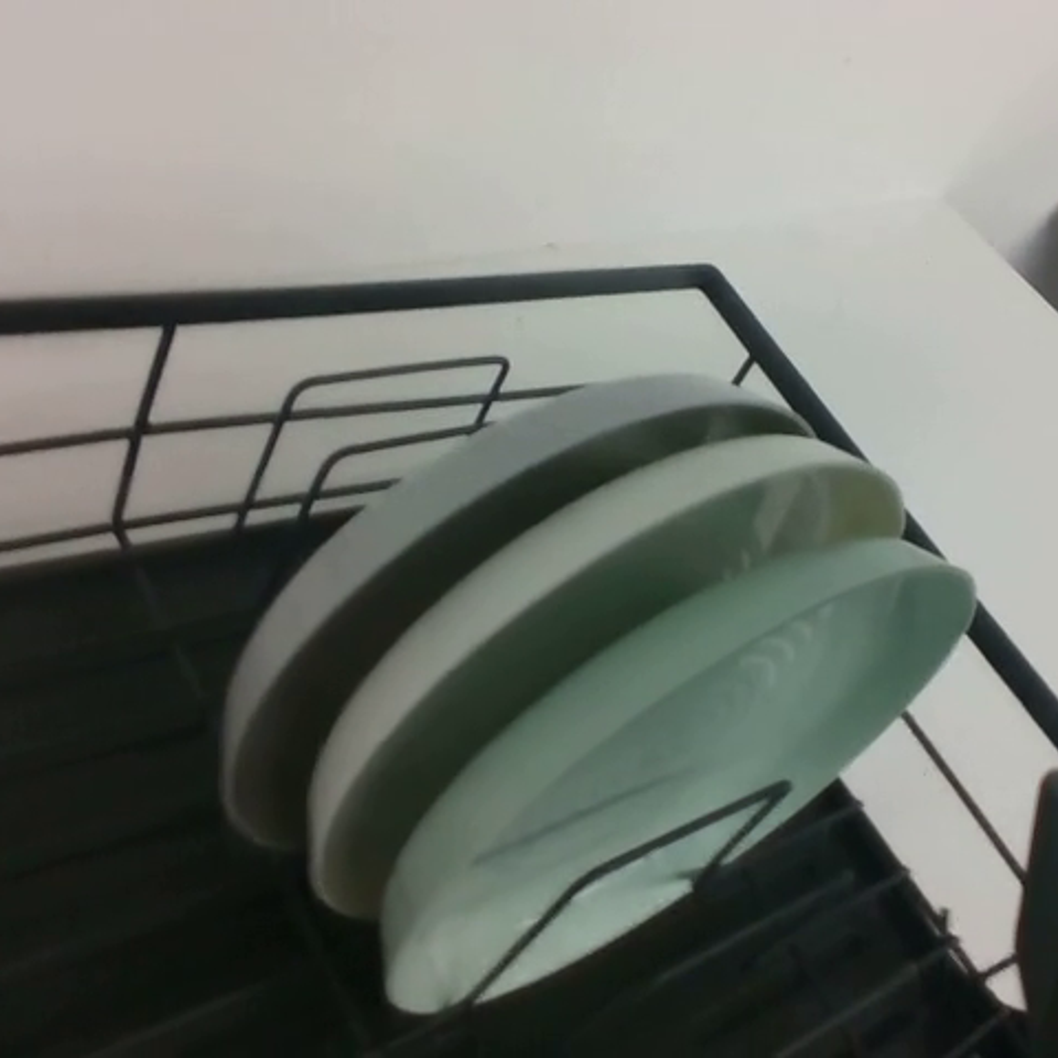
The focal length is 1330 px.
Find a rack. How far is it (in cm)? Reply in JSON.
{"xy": [805, 946], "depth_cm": 45.4}
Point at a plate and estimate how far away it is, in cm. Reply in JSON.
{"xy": [400, 556], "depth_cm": 29.4}
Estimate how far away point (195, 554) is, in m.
0.464
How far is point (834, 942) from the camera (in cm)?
46.0
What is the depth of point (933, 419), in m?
0.720
